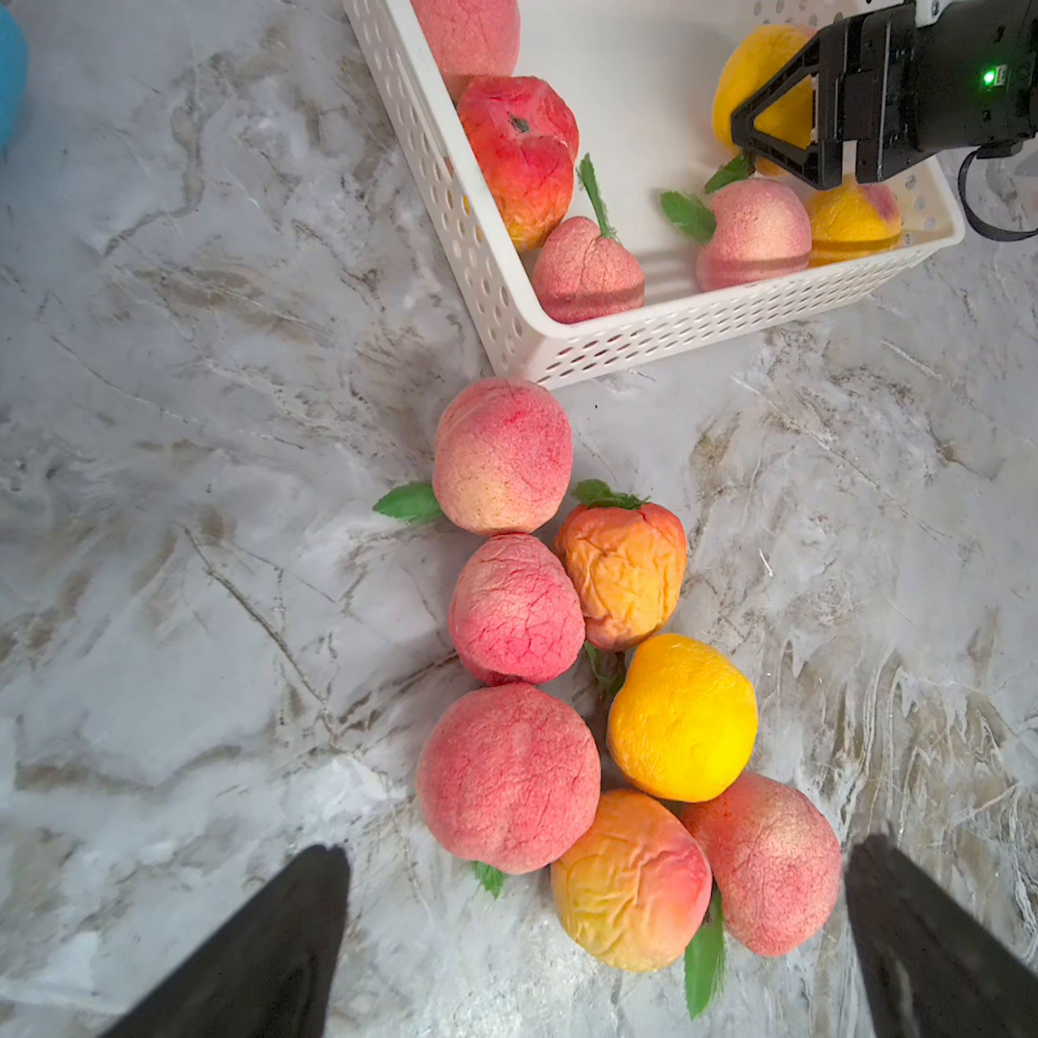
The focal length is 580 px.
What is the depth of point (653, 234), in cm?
38.3
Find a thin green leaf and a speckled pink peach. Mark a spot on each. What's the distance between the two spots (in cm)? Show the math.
Thin green leaf: pixel (408, 502), depth ≈ 28.2 cm
Speckled pink peach: pixel (517, 618), depth ≈ 23.4 cm
Gap in the image plane ≈ 7.5 cm
Depth gap = 28.2 - 23.4 = 4.8 cm
Distance = sqrt(gap in the image plane^2 + depth gap^2) = sqrt(7.5^2 + 4.8^2) = 8.9 cm
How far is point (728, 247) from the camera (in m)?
0.350
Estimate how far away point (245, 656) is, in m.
0.245
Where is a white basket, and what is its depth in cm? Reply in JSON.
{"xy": [633, 59], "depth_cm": 40.7}
